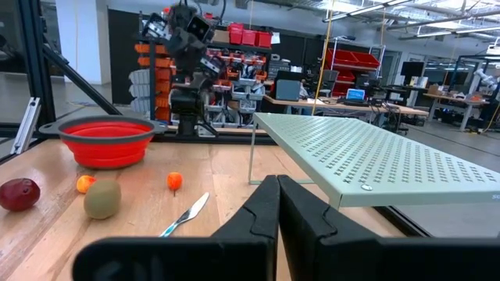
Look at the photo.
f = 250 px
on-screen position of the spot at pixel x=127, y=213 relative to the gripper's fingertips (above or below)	below
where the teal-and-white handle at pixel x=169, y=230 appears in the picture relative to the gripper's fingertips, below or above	below
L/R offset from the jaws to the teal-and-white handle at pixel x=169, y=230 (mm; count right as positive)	-130
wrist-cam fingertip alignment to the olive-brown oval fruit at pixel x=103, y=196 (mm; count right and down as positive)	[-227, 148]
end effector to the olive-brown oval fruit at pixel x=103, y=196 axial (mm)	216
